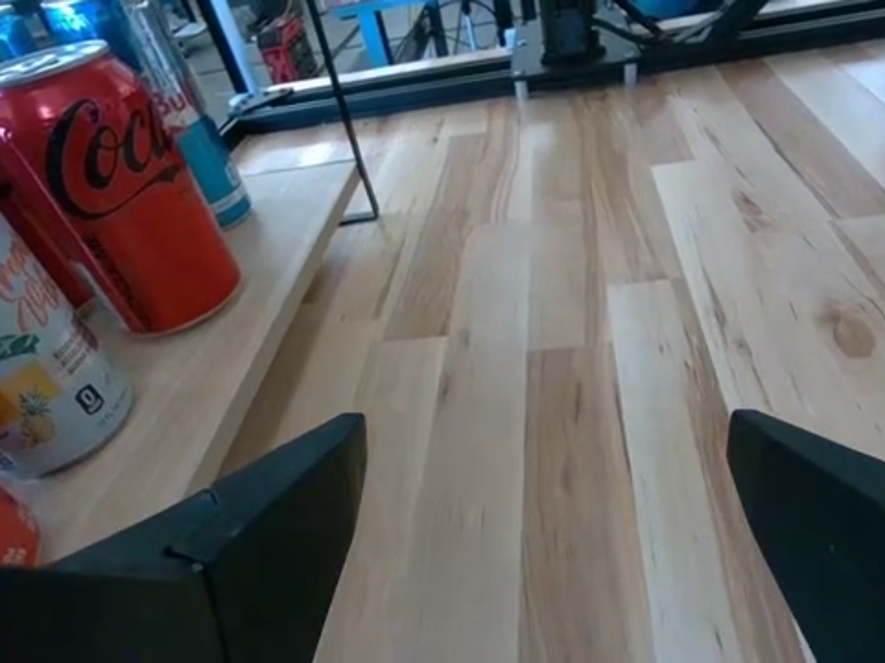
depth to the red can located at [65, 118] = 22.5 cm
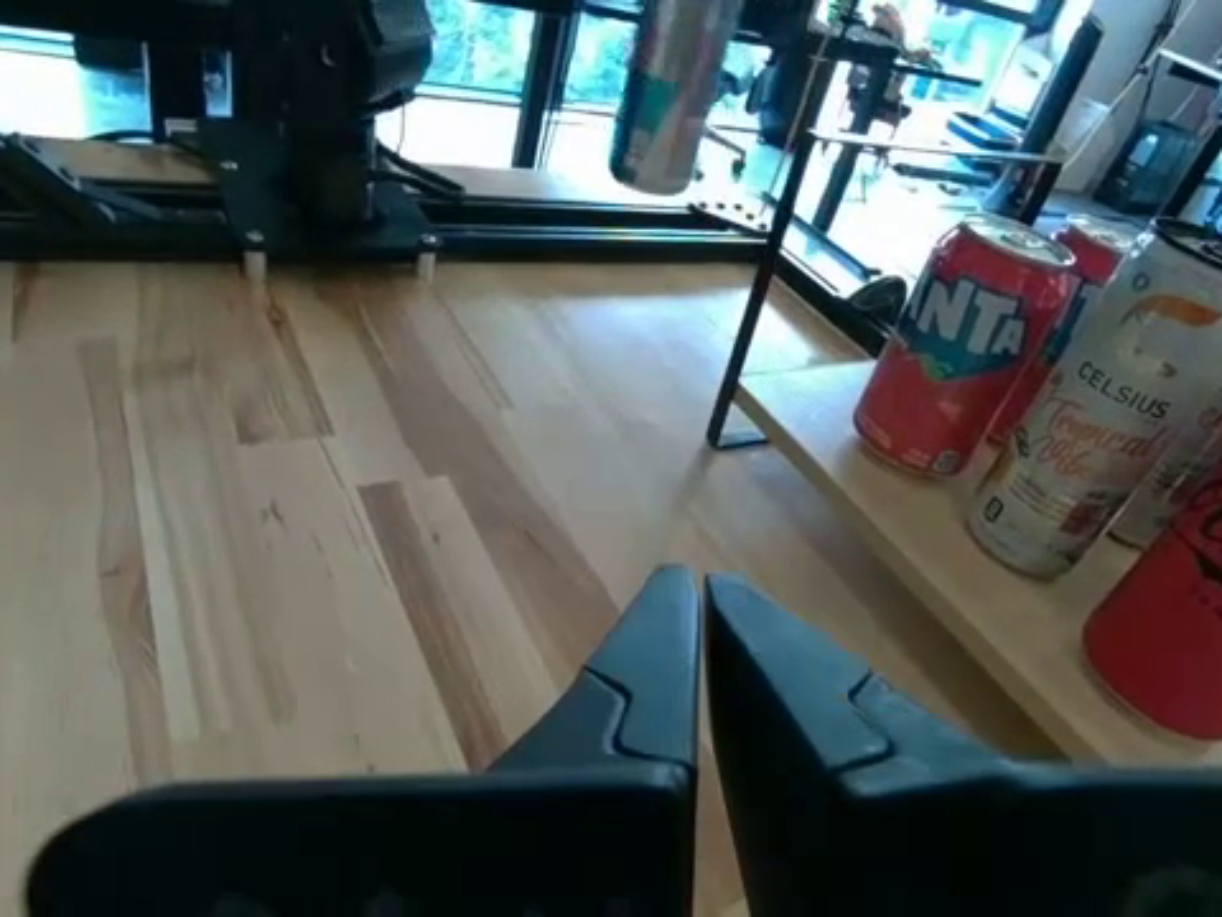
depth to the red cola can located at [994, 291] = 36.4 cm
